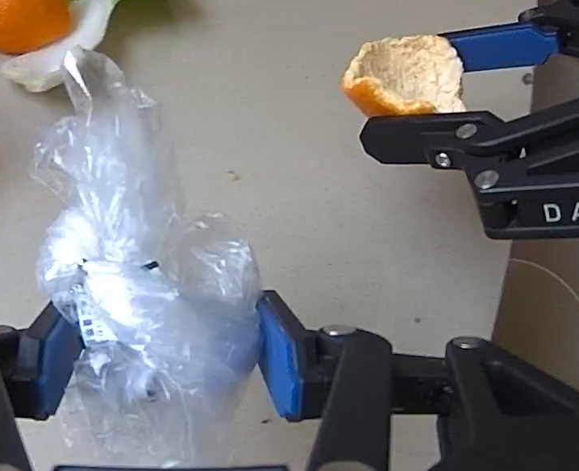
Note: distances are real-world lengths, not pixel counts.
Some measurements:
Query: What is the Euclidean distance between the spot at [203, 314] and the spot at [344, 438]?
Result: 63 mm
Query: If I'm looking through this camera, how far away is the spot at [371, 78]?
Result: 222 mm
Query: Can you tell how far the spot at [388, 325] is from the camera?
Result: 244 mm
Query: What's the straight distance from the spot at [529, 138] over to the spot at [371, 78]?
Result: 78 mm
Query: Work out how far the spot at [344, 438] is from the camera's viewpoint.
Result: 74 mm
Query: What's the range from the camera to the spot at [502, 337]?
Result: 836 mm
